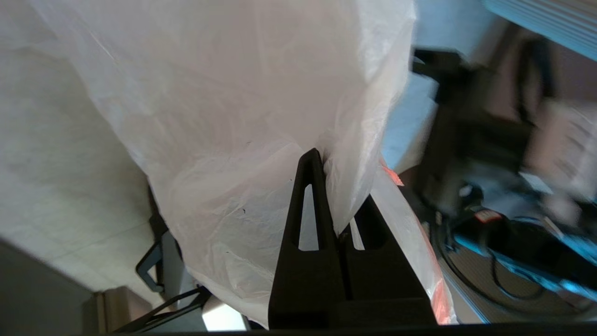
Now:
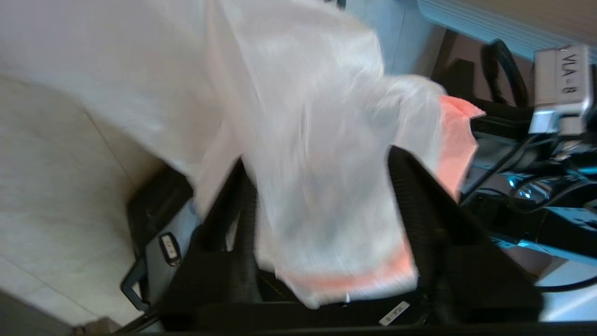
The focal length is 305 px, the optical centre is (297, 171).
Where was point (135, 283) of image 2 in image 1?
[152, 267]
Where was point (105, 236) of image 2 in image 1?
[127, 213]
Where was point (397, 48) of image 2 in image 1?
[450, 41]
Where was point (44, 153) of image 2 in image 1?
[70, 130]
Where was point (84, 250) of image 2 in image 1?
[106, 225]
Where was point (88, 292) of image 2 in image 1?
[109, 263]
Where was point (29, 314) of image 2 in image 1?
[54, 277]
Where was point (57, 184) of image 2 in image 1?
[82, 160]
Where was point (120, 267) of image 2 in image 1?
[141, 242]
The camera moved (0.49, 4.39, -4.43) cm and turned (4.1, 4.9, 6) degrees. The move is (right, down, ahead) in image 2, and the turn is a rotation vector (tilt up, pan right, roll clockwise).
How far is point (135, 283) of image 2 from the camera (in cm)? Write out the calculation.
Match in image 1: (152, 267)
Lens distortion: small
Without the rotation = (152, 267) rotated by (-4.1, -4.9, -6) degrees = (127, 314)
Parallax in y = 314 - 283 = 31 px
Pixels from centre = 314 - 171 = 143 px
Depth = (focal length * move down - pixels from centre * move ahead) / parallax = (305 * 4.39 - 143 * (-4.43)) / 31 = (1338.95 - (-633.49)) / 31 = 1972.44 / 31 = 63.6 cm
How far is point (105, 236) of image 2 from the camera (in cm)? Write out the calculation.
Match in image 1: (127, 213)
Lens distortion: small
Without the rotation = (127, 213) rotated by (-4.1, -4.9, -6) degrees = (95, 259)
Parallax in y = 259 - 236 = 23 px
Pixels from centre = 259 - 171 = 88 px
Depth = (focal length * move down - pixels from centre * move ahead) / parallax = (305 * 4.39 - 88 * (-4.43)) / 23 = (1338.95 - (-389.84)) / 23 = 1728.79 / 23 = 75.2 cm
